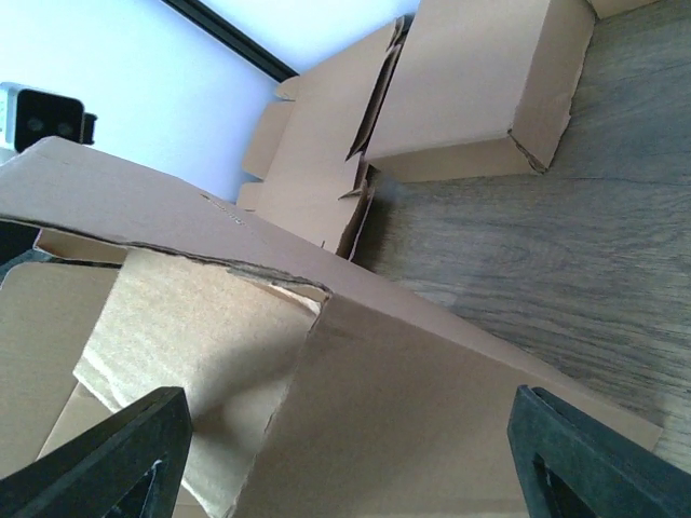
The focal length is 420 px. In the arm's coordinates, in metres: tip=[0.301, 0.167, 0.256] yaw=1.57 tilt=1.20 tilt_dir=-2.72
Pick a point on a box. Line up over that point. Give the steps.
Box: at (347, 398)
Spot straight below the gripper: (668, 485)
Offset right in the picture ~ -0.006 m
Offset up in the picture ~ 0.005 m
Picture right, in the arm's axes = (cos(yaw), sin(yaw)) = (cos(1.57), sin(1.57)) = (0.001, 1.000)
Picture up, in the arm's axes = (-sin(yaw), cos(yaw)) = (-1.000, 0.001)
Move = offset right * picture right + offset up * picture up = -0.006 * (0.001, 1.000) + 0.005 * (-1.000, 0.001) = (-0.005, -0.006) m
Target = tip + move = (0.301, 0.167) + (-0.005, -0.006) = (0.296, 0.161) m
Length of the move = sqrt((-0.005)**2 + (-0.006)**2) = 0.008 m
Already lined up (within 0.02 m)? 0.008 < 0.02, so yes
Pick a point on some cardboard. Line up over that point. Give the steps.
Cardboard: at (476, 105)
Spot straight below the gripper: (668, 485)
Offset right in the picture ~ -0.023 m
Offset up in the picture ~ 0.290 m
Picture right, in the arm's axes = (cos(yaw), sin(yaw)) = (cos(1.57), sin(1.57)) = (0.001, 1.000)
Picture up, in the arm's axes = (-sin(yaw), cos(yaw)) = (-1.000, 0.001)
Move = offset right * picture right + offset up * picture up = -0.023 * (0.001, 1.000) + 0.290 * (-1.000, 0.001) = (-0.290, -0.023) m
Target = tip + move = (0.301, 0.167) + (-0.290, -0.023) = (0.011, 0.144) m
Length of the move = sqrt((-0.290)**2 + (-0.023)**2) = 0.291 m
Already lined up (within 0.02 m)? 0.291 >= 0.02, so no
